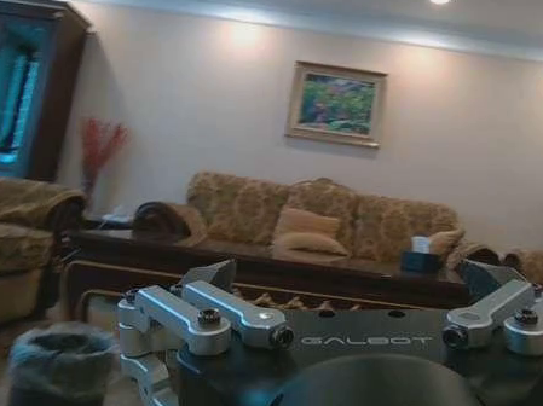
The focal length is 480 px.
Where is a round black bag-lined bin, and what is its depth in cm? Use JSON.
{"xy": [52, 390], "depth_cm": 112.8}
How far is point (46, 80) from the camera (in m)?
3.676
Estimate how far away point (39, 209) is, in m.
2.340
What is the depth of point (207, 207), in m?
3.649
